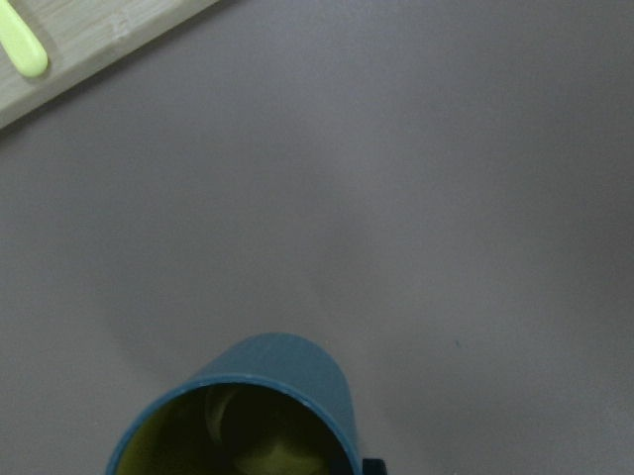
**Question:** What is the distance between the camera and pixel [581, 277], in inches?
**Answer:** roughly 9.9 inches

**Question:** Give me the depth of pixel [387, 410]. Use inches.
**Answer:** roughly 10.3 inches

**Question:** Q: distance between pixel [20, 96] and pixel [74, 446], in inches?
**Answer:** roughly 8.1 inches

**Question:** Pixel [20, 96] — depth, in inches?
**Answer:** roughly 9.9 inches

